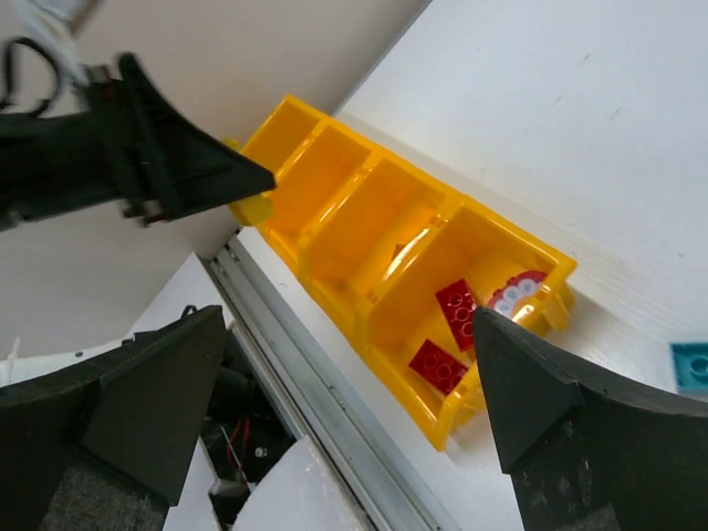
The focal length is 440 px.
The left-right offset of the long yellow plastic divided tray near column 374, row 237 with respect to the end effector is 0.6 inches to the right.
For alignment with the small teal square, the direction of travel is right.
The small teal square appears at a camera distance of 11.6 inches.
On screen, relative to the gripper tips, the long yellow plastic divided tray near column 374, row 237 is higher.
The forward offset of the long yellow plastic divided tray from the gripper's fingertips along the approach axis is 10.6 inches.
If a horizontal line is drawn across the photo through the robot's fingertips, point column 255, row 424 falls below it.
